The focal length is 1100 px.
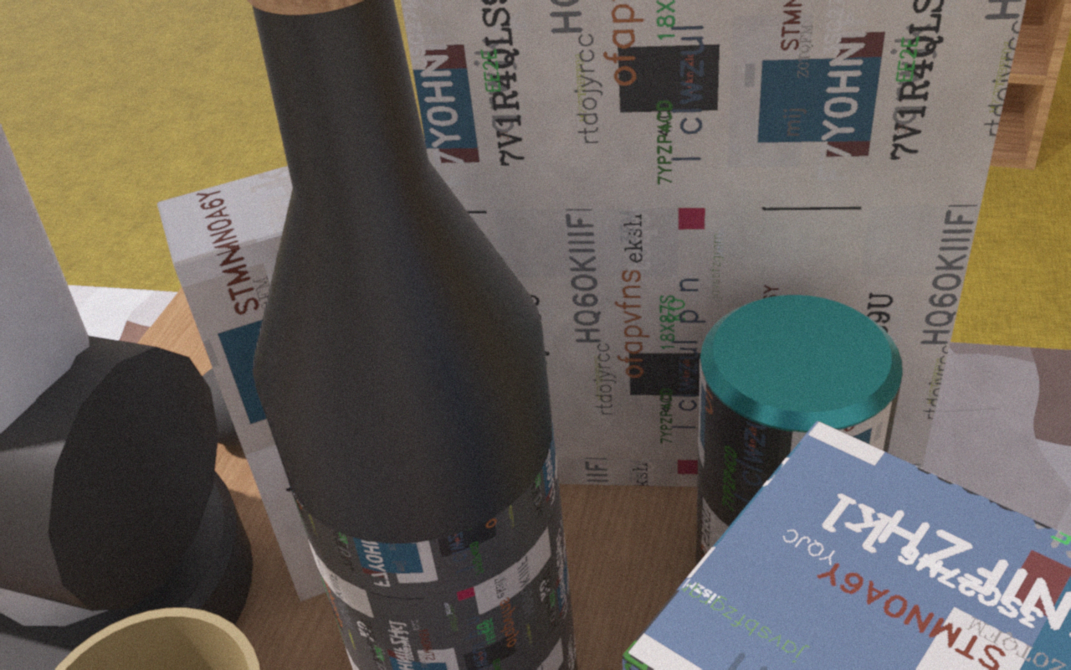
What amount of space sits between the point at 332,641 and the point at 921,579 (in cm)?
29.4

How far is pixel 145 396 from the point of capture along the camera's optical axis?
38.4cm

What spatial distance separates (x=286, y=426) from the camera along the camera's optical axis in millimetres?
269

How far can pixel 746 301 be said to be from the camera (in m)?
0.411

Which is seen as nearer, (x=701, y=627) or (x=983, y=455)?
(x=701, y=627)

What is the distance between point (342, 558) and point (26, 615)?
0.184 meters

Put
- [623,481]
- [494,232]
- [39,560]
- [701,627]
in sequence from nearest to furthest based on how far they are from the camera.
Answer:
[701,627]
[39,560]
[494,232]
[623,481]

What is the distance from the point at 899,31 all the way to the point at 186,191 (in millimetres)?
1679

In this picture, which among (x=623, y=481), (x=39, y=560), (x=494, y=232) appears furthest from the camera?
(x=623, y=481)

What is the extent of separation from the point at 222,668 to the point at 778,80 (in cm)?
25.8

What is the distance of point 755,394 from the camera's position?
35.2cm

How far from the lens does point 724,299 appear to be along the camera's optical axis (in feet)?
1.350

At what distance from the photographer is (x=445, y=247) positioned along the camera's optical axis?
25.4 centimetres

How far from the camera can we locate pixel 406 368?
0.254m

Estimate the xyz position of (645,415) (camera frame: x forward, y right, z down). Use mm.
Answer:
(457, 46, 33)

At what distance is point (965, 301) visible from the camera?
4.874ft

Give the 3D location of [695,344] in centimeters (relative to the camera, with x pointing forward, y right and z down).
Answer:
(42.8, 6.2, 0.4)

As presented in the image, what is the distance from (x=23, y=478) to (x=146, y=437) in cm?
4.8

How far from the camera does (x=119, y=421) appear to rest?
37.2 cm

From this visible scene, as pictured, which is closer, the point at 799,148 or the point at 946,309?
the point at 799,148

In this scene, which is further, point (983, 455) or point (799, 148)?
point (983, 455)

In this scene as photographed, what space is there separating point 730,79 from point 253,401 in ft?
0.636

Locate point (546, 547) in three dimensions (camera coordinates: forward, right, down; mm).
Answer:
(318, 3, 61)
